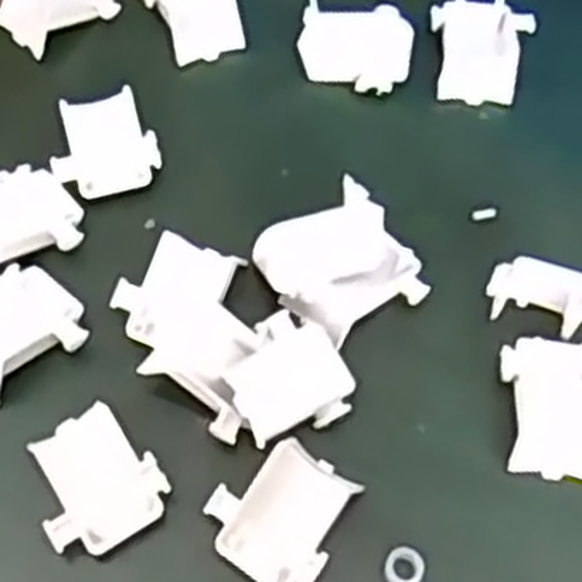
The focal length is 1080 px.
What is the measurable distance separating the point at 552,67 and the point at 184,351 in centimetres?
14.1

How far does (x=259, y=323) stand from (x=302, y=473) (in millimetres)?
40

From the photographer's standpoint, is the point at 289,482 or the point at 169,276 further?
the point at 169,276

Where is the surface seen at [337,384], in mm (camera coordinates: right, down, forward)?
(11, 23, 272)

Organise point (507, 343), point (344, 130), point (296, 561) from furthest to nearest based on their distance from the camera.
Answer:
point (344, 130) > point (507, 343) > point (296, 561)

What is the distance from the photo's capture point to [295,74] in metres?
0.322

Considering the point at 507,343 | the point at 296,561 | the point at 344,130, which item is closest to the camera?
the point at 296,561

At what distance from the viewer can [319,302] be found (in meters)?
0.279

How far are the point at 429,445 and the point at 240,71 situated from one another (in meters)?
0.125

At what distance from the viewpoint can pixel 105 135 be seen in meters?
0.297

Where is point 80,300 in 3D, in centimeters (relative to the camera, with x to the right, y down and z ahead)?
(-5.6, 0.3, 28.3)

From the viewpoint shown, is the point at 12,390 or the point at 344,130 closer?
the point at 12,390

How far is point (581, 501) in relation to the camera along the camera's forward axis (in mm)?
267

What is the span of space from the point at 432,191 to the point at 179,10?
9.6 centimetres

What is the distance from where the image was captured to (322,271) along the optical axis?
283 millimetres

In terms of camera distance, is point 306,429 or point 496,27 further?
point 496,27

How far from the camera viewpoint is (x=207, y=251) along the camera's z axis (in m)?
0.289

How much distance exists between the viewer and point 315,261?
284 millimetres

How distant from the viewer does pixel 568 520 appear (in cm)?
26.6

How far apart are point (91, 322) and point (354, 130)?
0.095 m

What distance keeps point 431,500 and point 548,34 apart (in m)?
0.146

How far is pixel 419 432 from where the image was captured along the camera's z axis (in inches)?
10.80

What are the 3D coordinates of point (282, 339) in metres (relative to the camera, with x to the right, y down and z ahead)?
(-0.002, 0.012, 0.272)
